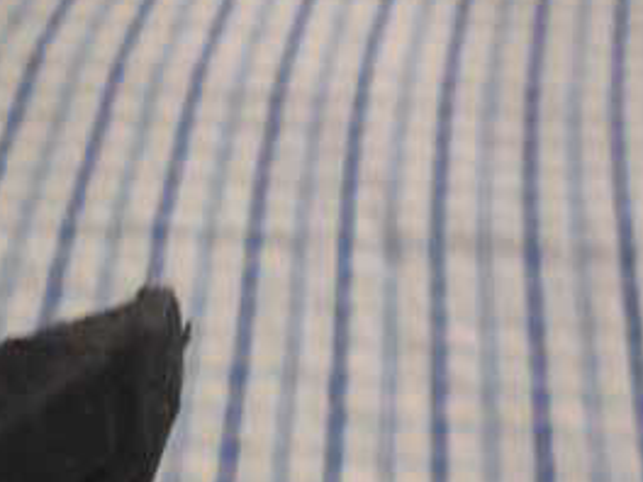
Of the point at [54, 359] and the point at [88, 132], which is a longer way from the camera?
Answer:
the point at [88, 132]
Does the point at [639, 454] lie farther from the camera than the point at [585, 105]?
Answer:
nope
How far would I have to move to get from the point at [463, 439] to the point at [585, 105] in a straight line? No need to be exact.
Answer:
147 mm
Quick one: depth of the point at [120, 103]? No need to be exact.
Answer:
501 mm
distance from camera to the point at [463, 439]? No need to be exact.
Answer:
393 mm
